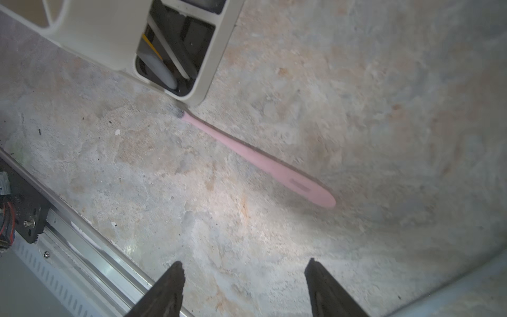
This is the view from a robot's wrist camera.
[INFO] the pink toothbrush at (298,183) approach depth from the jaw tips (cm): 8
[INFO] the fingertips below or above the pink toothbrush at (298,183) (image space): below
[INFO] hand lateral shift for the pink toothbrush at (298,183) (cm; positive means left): -5
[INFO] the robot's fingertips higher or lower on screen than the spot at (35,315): higher
